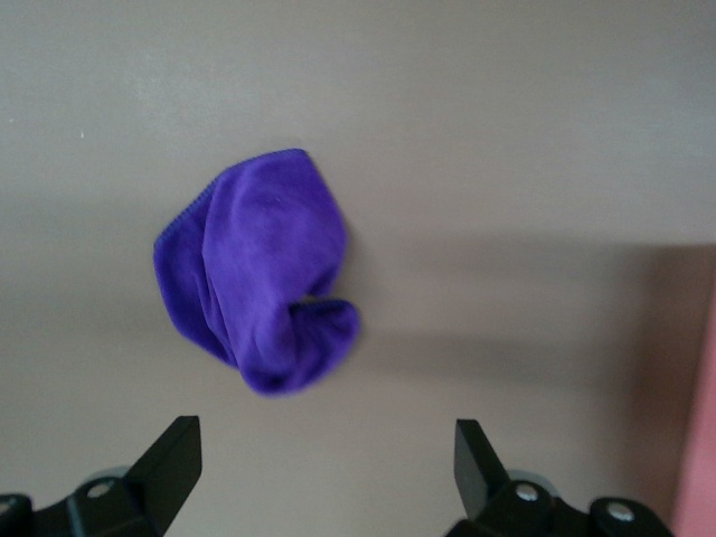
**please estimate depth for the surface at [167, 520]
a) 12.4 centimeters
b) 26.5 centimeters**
a)

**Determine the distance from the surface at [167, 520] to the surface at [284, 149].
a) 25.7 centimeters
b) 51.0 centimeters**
a)

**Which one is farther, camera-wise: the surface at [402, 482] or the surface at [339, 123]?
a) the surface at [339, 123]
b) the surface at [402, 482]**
b)

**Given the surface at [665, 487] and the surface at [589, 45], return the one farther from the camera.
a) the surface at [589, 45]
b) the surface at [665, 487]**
b)

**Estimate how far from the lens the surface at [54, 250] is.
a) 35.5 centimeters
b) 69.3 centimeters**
a)

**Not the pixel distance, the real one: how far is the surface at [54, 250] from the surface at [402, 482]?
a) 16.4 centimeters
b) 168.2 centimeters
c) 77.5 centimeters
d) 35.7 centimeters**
d)

